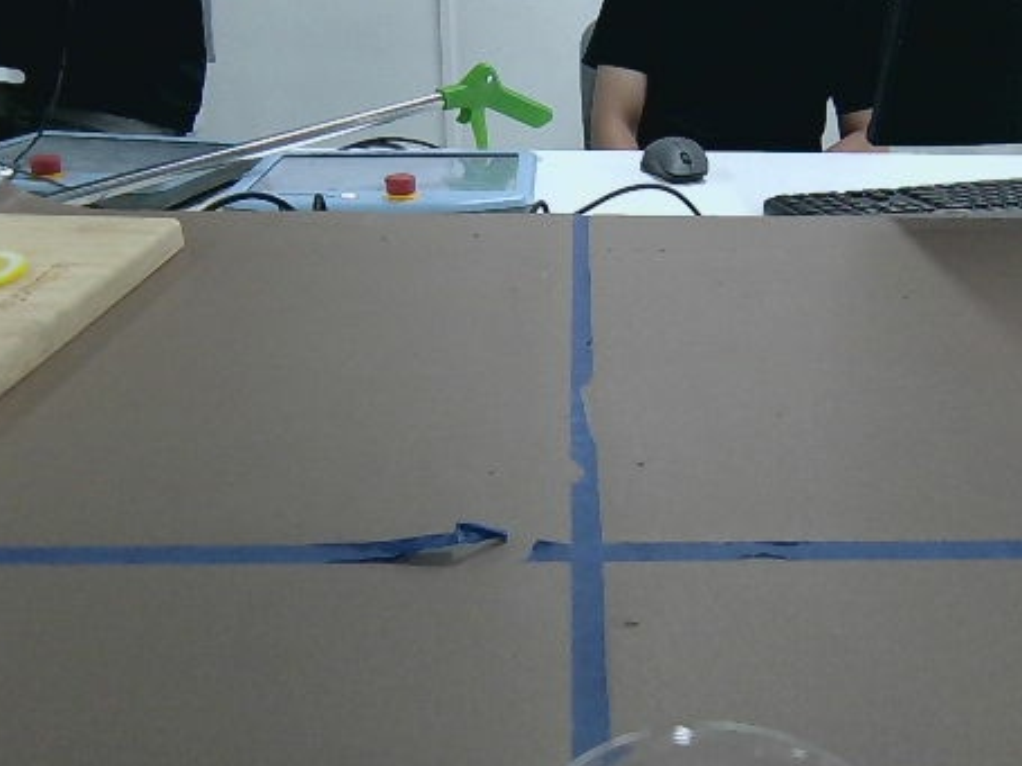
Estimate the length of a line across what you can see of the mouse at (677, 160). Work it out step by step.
True size ~ 7.9 cm
Edge pixels: (641, 160), (706, 160)
Size in pixels = 706 - 641 = 65 px
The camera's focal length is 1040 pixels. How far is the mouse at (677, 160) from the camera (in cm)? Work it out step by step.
Depth = focal length * true size / size in pixels = 1040 * 7.9 / 65 = 126.4 cm
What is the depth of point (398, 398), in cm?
43.0
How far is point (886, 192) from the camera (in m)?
1.105
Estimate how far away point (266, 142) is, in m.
1.060
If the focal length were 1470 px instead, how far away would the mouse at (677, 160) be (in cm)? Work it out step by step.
Depth = focal length * true size / size in pixels = 1470 * 7.9 / 65 = 178.7 cm
